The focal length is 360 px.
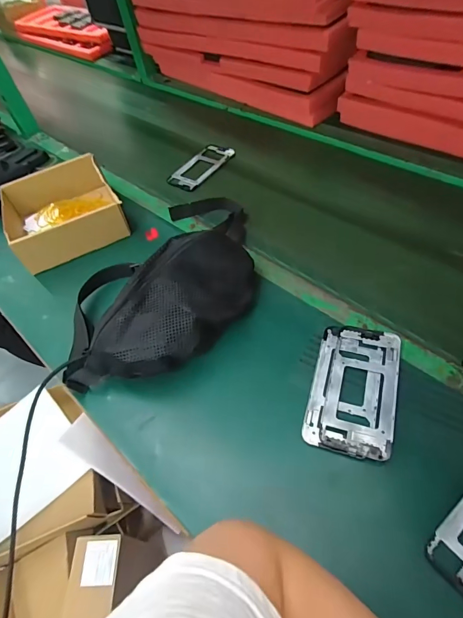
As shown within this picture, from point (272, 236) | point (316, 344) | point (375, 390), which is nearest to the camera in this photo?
point (375, 390)

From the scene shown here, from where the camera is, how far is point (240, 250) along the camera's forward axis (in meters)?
0.542

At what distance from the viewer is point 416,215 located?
1.944ft

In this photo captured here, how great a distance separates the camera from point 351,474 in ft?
1.302

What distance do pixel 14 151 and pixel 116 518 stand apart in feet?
3.128

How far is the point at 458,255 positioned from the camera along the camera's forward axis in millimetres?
537

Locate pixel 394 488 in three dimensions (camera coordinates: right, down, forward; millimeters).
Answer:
(169, 186, 375)

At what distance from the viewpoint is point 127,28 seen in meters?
1.010

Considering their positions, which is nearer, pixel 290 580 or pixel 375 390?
pixel 290 580

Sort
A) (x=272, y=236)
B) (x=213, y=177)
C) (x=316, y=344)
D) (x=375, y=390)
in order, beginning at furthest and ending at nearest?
(x=213, y=177)
(x=272, y=236)
(x=316, y=344)
(x=375, y=390)

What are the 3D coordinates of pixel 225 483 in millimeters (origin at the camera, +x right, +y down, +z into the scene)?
(-7, 204, 421)

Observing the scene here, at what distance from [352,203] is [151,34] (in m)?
0.807

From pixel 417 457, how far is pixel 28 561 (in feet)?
2.938

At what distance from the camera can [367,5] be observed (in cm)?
62.8

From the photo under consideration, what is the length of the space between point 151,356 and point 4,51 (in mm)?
1936

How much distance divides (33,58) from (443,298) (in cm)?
208.0

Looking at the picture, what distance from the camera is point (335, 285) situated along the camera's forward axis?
21.82 inches

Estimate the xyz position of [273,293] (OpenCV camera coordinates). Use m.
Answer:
(0.062, -0.022, 0.536)

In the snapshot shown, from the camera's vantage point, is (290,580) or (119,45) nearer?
(290,580)

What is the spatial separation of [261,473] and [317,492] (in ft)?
0.212

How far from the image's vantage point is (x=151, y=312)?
0.442m

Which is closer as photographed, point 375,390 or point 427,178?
point 375,390

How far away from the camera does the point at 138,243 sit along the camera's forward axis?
0.646 metres
